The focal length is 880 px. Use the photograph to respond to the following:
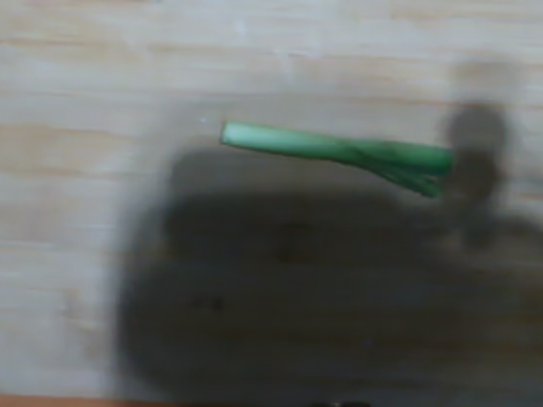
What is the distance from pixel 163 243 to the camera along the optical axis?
0.403m

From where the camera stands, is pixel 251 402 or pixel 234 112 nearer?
pixel 234 112

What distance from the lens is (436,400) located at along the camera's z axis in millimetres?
430

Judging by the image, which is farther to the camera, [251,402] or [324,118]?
[251,402]

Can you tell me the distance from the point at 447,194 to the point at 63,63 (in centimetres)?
18.1

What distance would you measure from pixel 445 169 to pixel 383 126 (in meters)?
0.034

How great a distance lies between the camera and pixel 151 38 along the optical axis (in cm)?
38.3

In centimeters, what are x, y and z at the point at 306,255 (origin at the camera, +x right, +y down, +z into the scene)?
(1.6, 2.4, 40.8)

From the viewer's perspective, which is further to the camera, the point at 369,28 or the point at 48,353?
the point at 48,353

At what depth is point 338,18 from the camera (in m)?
0.387

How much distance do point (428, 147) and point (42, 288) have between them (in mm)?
187

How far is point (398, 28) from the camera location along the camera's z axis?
15.34 inches

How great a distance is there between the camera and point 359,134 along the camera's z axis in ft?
1.305

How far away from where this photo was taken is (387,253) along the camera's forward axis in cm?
41.1

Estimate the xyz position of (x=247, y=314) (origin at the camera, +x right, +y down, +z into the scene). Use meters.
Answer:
(-0.011, 0.052, 0.413)

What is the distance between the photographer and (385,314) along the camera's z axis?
0.417 m

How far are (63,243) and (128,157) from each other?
2.00 inches

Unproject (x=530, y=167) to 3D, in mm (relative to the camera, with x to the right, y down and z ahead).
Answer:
(114, -16, 407)

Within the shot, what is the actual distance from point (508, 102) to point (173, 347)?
0.187 metres

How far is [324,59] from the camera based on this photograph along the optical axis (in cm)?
39.0

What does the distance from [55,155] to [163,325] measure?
94 mm
